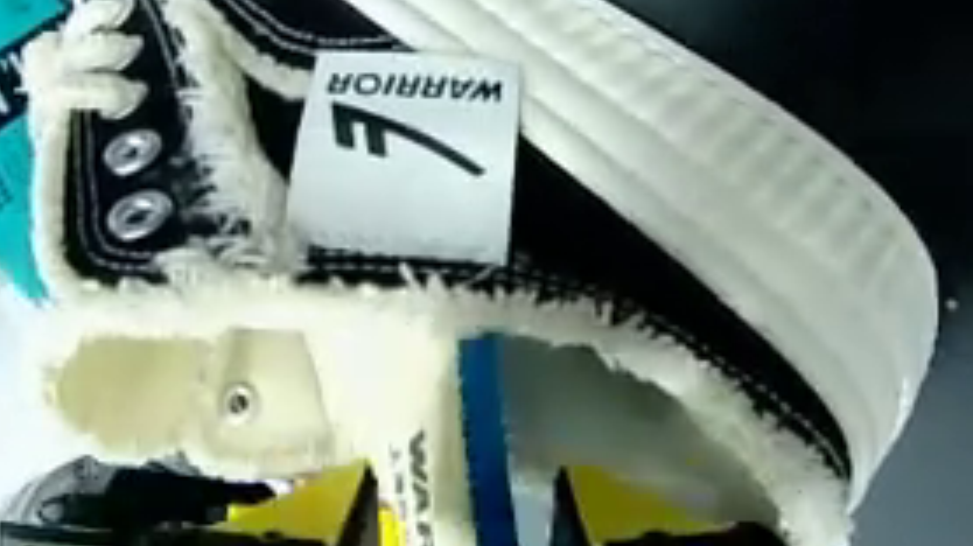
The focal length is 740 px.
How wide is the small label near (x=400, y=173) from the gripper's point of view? ~3.5 centimetres
